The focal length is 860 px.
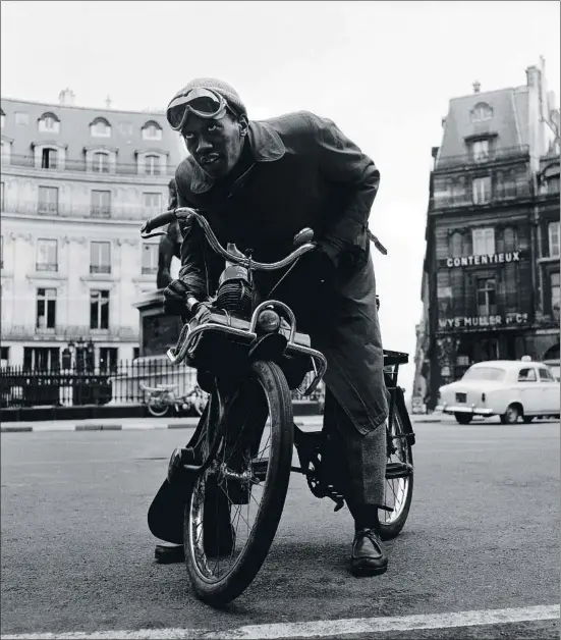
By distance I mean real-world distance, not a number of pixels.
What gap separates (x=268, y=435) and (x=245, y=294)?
0.47 meters

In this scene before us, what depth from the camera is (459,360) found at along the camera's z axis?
52125mm

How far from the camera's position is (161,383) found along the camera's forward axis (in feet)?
72.2

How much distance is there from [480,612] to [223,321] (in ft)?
3.70

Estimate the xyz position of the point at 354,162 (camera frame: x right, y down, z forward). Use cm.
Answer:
(25, -53, 290)

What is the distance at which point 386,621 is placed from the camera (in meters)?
2.31

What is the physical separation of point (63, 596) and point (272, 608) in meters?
0.80

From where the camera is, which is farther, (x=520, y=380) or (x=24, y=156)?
(x=24, y=156)

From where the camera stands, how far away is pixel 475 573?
9.61 ft

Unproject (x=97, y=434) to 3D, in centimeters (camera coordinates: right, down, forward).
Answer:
(-330, 206, 1541)

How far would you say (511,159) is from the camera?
173 ft

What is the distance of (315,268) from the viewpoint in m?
2.89

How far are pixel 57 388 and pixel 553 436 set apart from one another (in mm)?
15676

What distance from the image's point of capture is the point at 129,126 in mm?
58594

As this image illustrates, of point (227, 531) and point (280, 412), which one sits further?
point (227, 531)

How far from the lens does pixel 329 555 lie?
130 inches

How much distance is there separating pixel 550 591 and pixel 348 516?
6.53ft

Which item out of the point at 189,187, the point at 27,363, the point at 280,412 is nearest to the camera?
the point at 280,412

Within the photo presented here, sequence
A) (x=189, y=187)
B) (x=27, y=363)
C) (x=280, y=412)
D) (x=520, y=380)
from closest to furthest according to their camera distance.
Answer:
(x=280, y=412), (x=189, y=187), (x=520, y=380), (x=27, y=363)

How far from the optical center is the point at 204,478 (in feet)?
9.67

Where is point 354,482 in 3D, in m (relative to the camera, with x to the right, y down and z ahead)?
(0.26, 0.57, 3.01)

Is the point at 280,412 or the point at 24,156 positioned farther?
the point at 24,156

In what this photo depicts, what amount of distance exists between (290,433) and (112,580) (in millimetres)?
1110
